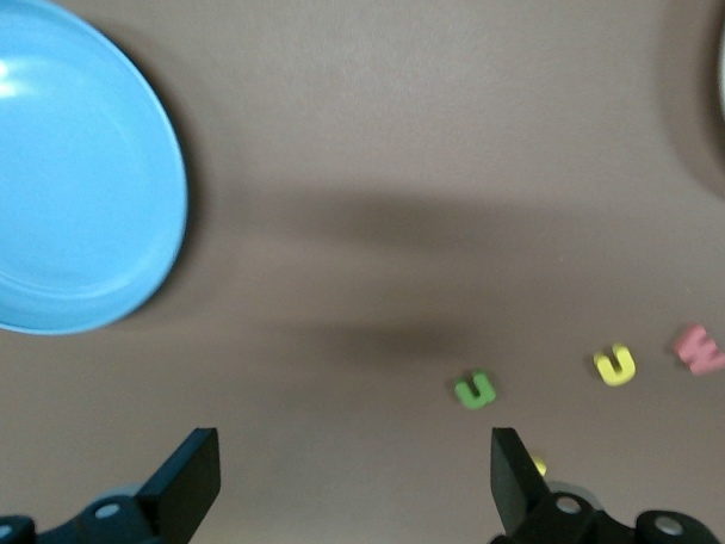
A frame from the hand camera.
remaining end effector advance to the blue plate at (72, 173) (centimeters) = 12.8
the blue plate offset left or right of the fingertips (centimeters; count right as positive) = -18.4
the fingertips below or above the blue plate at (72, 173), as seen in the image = below
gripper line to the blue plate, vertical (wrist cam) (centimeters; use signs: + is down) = -10.7
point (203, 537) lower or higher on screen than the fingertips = lower
